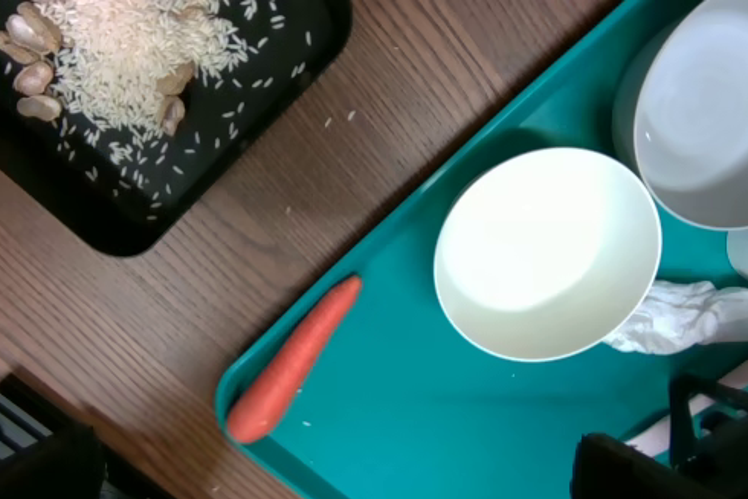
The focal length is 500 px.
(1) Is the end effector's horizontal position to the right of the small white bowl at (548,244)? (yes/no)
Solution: no
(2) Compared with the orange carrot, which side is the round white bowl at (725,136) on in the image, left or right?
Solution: right
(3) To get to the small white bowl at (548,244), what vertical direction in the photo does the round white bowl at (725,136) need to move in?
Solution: down
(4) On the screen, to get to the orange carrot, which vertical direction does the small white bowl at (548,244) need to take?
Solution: down
